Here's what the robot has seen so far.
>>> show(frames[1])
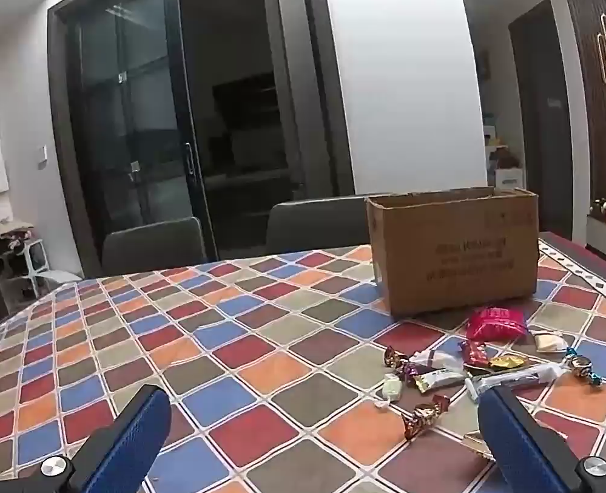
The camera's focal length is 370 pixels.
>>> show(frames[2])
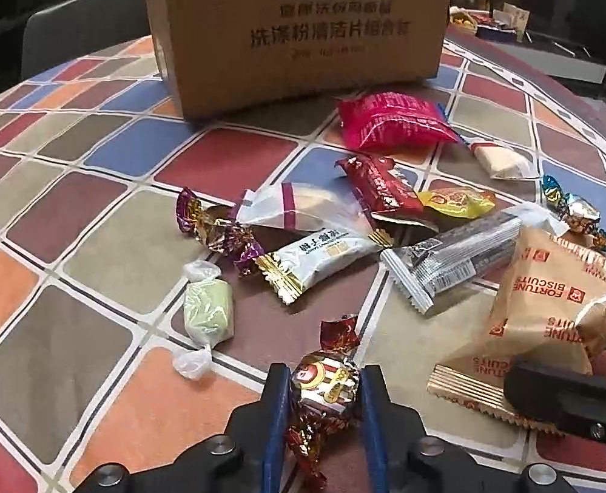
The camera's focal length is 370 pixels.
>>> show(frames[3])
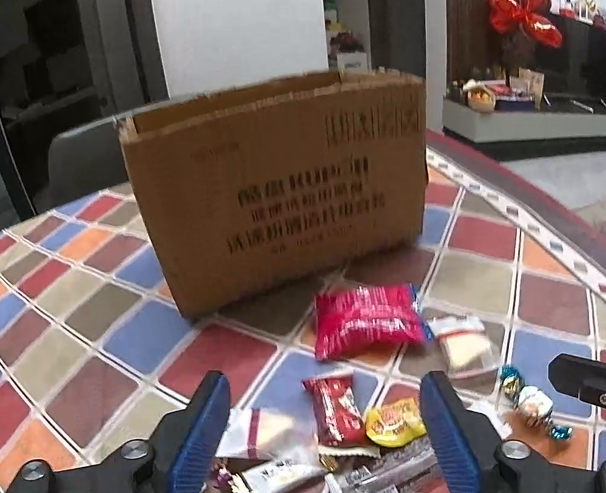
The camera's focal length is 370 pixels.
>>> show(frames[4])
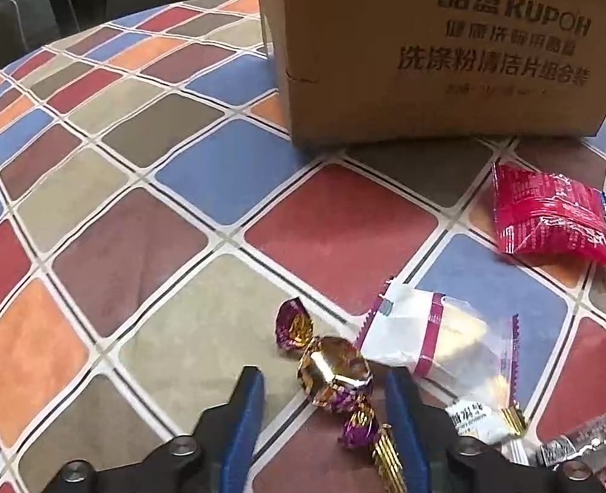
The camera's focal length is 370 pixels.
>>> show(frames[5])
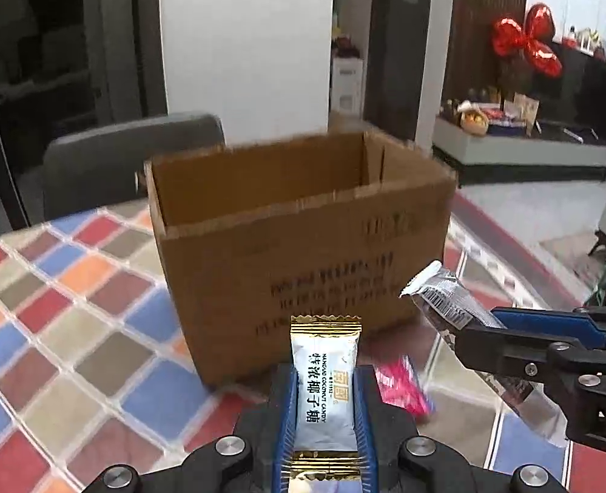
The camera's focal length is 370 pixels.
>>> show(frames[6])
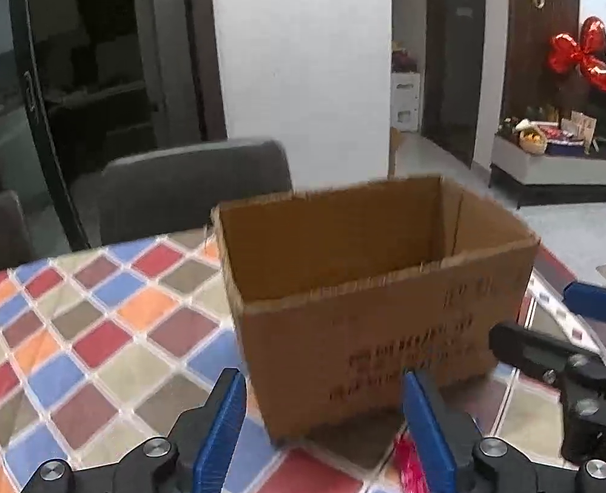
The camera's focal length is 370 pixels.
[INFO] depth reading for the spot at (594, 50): 6 feet.
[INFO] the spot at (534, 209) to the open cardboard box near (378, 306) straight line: 8 feet.
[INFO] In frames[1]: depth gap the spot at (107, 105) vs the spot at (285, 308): 4 feet.
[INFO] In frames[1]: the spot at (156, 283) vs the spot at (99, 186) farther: The spot at (99, 186).
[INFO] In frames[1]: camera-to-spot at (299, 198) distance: 6 feet.
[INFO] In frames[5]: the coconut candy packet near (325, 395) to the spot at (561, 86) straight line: 11 feet.
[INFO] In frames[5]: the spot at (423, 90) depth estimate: 8 feet.
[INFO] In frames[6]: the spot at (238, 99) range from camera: 4 feet.
